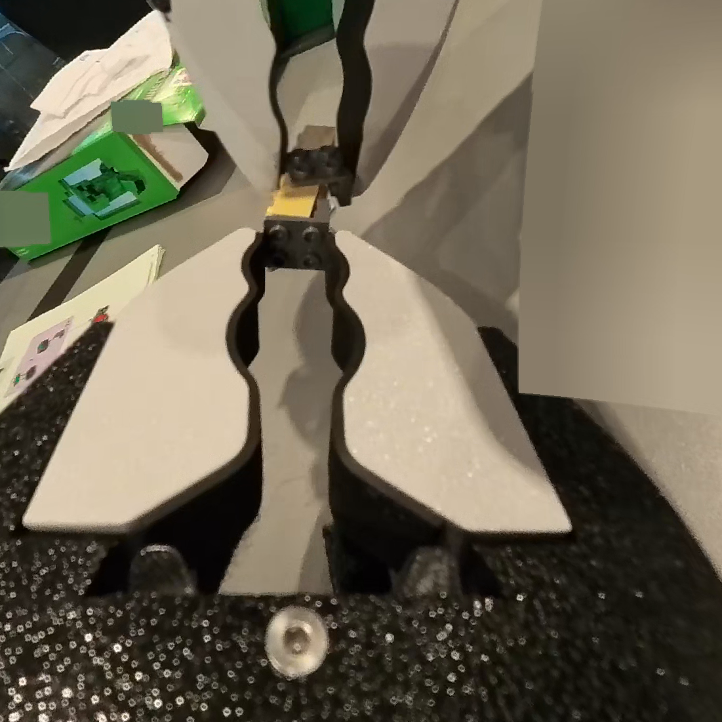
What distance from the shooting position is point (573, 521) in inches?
2.85

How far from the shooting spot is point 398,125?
0.135 metres

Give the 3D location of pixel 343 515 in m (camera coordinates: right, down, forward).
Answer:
(-0.004, 0.021, 0.081)

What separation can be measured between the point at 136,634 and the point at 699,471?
0.146 meters

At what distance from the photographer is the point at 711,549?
14.5 cm

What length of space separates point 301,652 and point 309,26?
0.570 metres

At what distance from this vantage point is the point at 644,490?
0.077 m

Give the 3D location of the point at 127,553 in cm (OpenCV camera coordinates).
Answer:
(-2.8, 2.2, 6.4)

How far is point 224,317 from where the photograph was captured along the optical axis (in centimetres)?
9.4

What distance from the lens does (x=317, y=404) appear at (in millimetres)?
226

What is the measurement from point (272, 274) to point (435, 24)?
0.191 metres

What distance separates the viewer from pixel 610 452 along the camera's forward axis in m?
0.081

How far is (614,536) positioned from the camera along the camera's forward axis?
2.82 inches

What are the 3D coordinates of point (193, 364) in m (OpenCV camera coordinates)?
(-0.028, 0.000, 0.085)

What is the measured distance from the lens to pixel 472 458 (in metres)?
0.078
